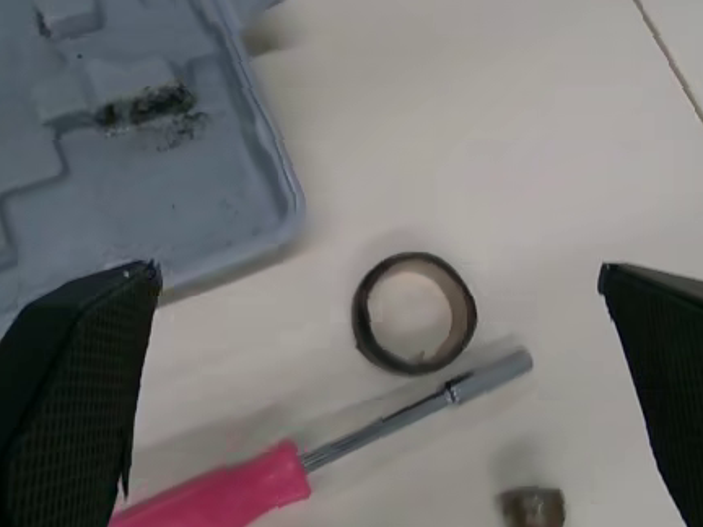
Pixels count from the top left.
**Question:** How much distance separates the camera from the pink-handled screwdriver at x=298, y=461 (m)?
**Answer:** about 0.201 m

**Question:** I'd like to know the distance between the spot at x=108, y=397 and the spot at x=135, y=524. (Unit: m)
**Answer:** about 0.121 m

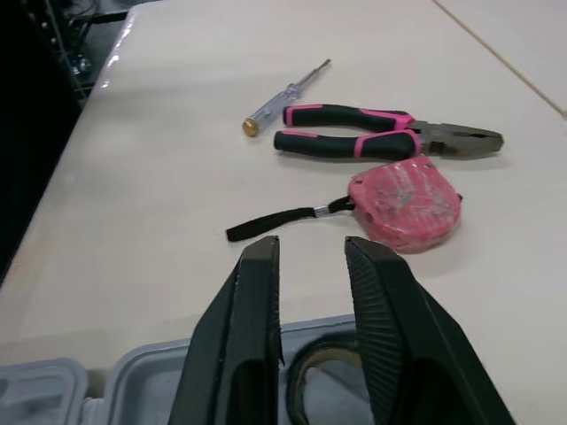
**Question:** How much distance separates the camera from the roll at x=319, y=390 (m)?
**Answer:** about 0.137 m

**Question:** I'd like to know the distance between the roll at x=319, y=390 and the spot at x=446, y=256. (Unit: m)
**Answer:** about 0.100 m

